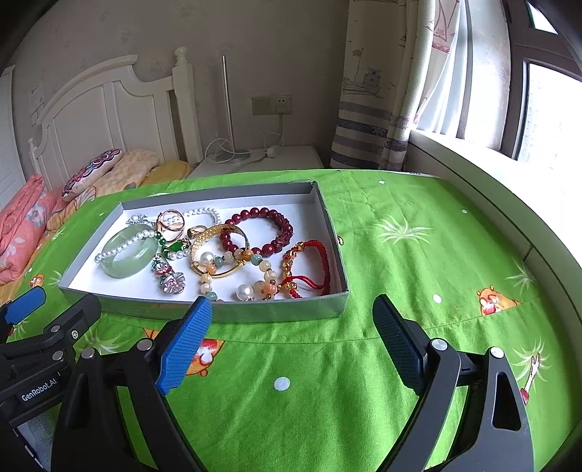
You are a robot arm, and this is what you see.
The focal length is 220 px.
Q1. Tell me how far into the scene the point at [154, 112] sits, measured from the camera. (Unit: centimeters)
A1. Roughly 76.9 cm.

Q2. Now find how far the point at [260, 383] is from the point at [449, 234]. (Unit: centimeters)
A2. Roughly 26.5 cm.

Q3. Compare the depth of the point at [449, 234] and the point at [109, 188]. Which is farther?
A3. The point at [109, 188].

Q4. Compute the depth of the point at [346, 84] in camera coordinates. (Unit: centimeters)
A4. Roughly 58.5 cm.

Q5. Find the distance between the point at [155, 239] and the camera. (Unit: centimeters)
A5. Roughly 21.4 cm.

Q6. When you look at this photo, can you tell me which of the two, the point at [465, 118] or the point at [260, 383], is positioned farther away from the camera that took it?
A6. The point at [465, 118].

